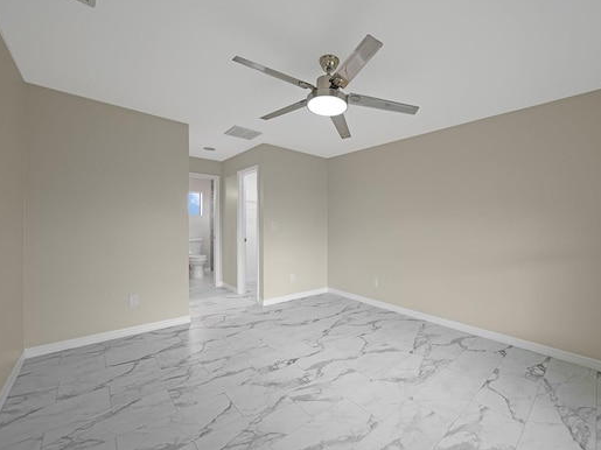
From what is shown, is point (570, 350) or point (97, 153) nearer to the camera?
point (570, 350)

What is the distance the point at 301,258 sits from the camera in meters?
4.73

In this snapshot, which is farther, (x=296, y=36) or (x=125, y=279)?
(x=125, y=279)

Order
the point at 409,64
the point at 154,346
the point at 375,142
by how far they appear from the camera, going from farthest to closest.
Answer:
the point at 375,142 → the point at 154,346 → the point at 409,64

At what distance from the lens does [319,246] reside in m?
4.96

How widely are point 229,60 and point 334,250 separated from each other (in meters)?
3.43

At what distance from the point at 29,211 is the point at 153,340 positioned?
1621 millimetres

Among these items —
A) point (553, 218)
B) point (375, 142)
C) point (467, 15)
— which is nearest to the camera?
point (467, 15)

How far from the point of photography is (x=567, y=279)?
2.33 meters

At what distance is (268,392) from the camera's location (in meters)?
2.12

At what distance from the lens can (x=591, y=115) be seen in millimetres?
2205

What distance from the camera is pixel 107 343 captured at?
10.1 feet

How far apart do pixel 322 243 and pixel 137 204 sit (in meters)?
2.81

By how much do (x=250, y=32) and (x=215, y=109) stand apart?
1.38 m

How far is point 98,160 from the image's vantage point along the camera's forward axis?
3114mm

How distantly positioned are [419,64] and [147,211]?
10.1 ft

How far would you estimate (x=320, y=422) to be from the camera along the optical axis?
5.78 feet

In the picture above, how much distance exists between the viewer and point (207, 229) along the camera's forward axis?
757 cm

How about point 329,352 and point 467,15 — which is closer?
point 467,15

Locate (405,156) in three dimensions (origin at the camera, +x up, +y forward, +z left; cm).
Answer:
(94, 379, -148)

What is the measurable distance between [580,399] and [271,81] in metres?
3.32

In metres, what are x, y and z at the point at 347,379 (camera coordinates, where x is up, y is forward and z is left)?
(-1.23, 2.24, -0.39)

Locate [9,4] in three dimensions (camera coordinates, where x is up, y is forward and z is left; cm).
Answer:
(124, 177, 160)
